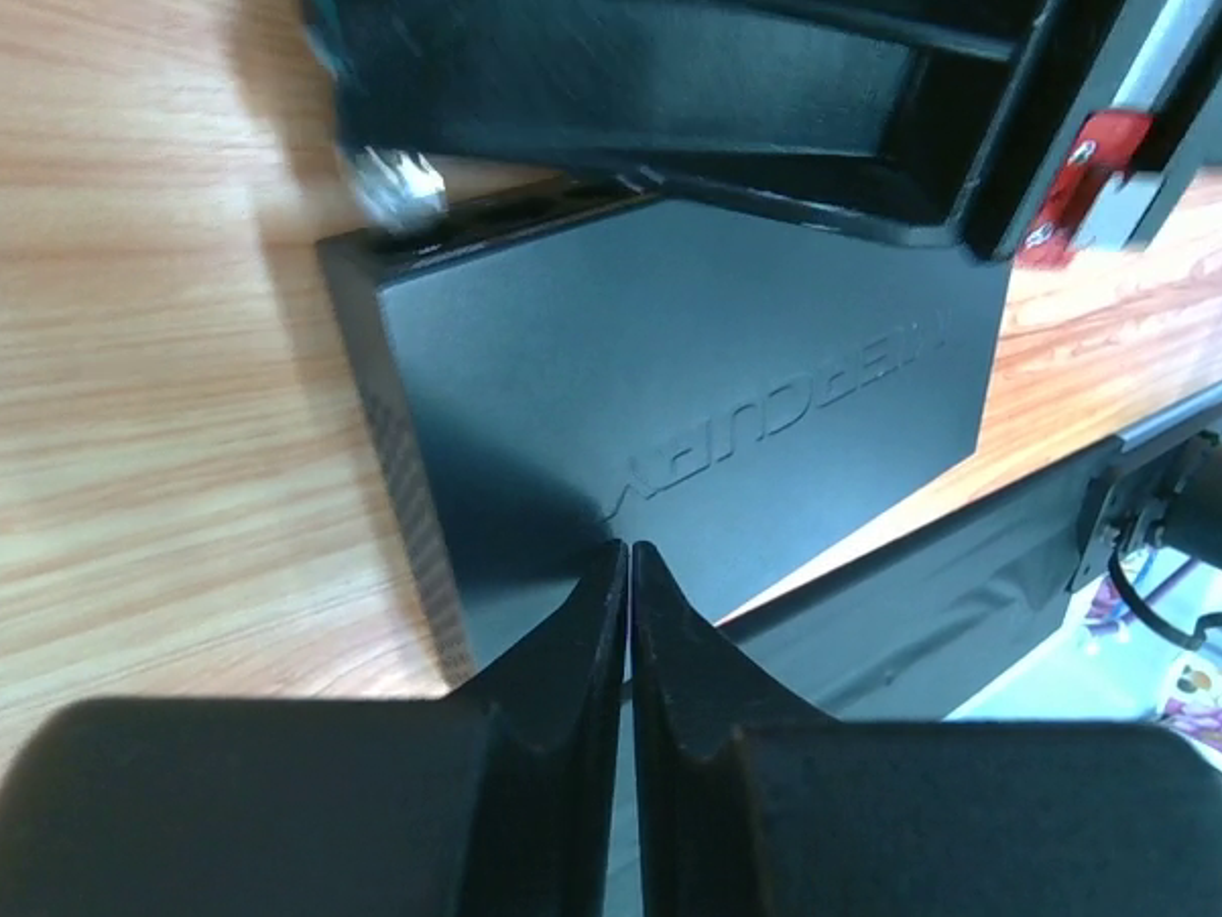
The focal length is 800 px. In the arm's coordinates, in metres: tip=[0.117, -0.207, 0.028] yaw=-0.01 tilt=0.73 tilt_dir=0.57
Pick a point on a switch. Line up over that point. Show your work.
Switch: pixel (678, 387)
Going straight down, the gripper lands at: (549, 501)
Gap right in the picture ≈ 0.015 m
Gap up in the picture ≈ 0.031 m
Picture right, in the arm's axes = (cos(yaw), sin(yaw)) = (cos(-0.01), sin(-0.01)) = (1.000, -0.010)
Picture up, in the arm's axes = (-sin(yaw), cos(yaw)) = (0.010, 1.000)
Move = gap right × picture right + gap up × picture up = 0.015 × (1.000, -0.010) + 0.031 × (0.010, 1.000) = (0.015, 0.031) m
Target = tip + move = (0.117, -0.207) + (0.015, 0.031) = (0.132, -0.176) m
Distance to move = √(0.015² + 0.031²) = 0.034 m
Lined up already (within 0.02 m)? 0.034 ≥ 0.02, so no
